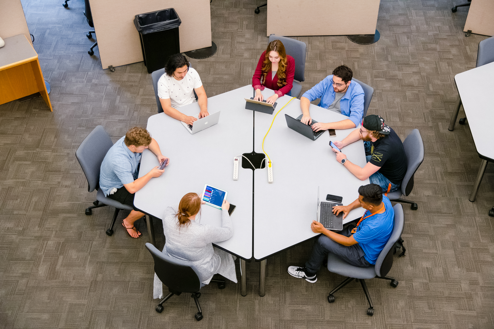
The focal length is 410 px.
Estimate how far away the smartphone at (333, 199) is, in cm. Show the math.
Edges: (326, 197), (342, 199)
Real size across the line of sight: about 12.6 cm
Apparent size = sqrt((342 - 326)^2 + (199 - 197)^2) = 16 px
Depth = focal length * real size / apparent size = 410 * 12.6 / 16 = 322.9 cm
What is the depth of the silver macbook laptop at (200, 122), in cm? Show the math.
Edges: (181, 123), (220, 112)
Real size across the line of sight: about 36.4 cm
Apparent size = sqrt((220 - 181)^2 + (123 - 112)^2) = 41 px
Depth = focal length * real size / apparent size = 410 * 36.4 / 41 = 364.0 cm
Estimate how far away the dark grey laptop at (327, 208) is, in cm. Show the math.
Edges: (319, 187), (342, 229)
Real size across the line of sight: about 37.1 cm
Apparent size = sqrt((342 - 319)^2 + (229 - 187)^2) = 48 px
Depth = focal length * real size / apparent size = 410 * 37.1 / 48 = 316.9 cm
